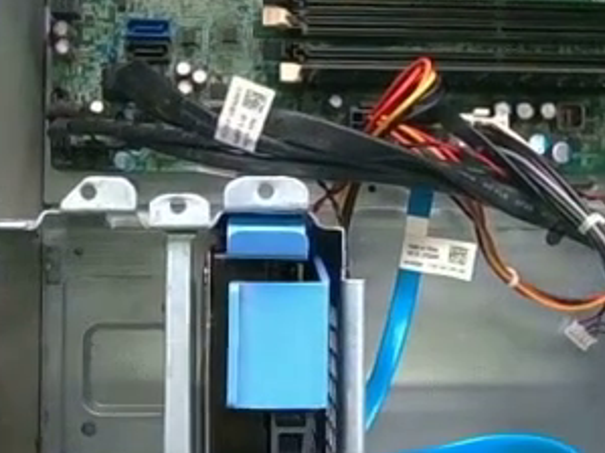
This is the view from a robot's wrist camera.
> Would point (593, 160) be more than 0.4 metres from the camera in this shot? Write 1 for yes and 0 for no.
0
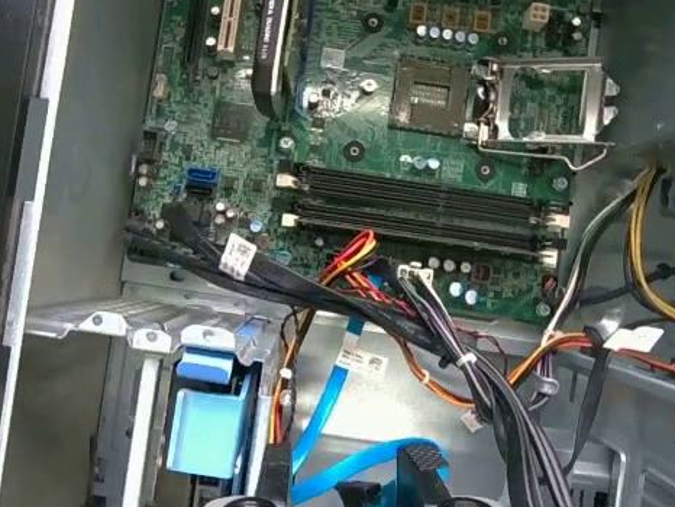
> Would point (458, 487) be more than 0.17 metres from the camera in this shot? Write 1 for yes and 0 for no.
1
